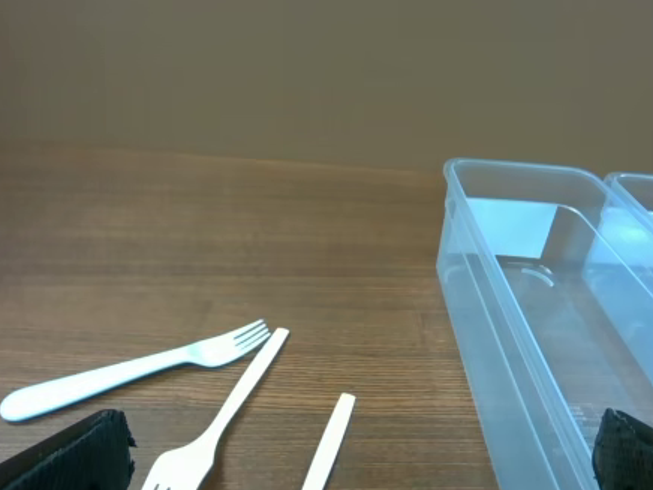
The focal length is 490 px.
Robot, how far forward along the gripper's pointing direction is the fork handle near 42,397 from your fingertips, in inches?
5.8 in

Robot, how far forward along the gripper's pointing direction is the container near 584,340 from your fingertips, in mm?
244 mm

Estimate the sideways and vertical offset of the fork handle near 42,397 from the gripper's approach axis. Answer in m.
left: 0.188 m, down: 0.123 m

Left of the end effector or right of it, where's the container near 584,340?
right

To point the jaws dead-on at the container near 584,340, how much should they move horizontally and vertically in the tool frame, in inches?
right: 6.8 in, down: 5.9 in

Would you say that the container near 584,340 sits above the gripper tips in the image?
yes

